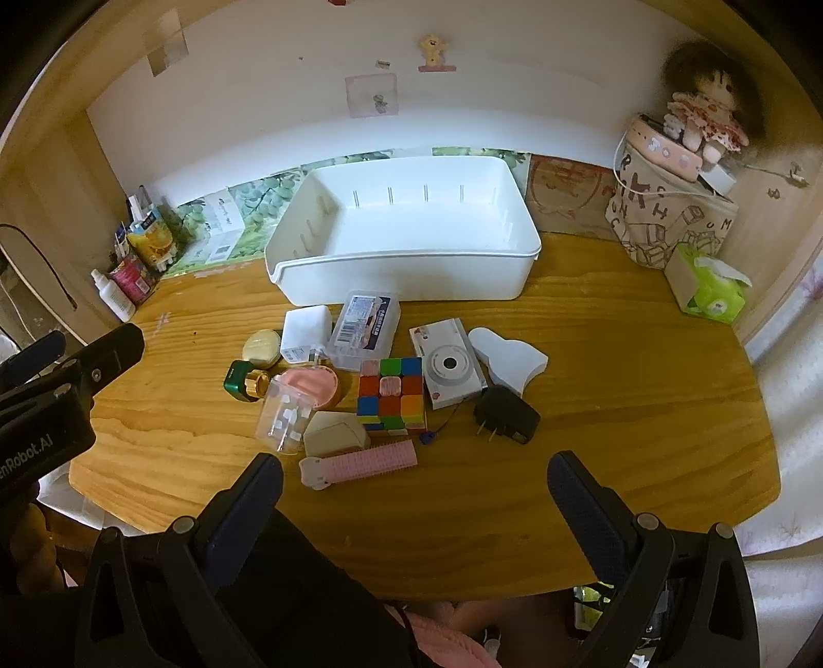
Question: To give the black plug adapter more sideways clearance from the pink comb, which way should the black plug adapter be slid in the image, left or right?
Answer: right

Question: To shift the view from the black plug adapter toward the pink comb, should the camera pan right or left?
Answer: left

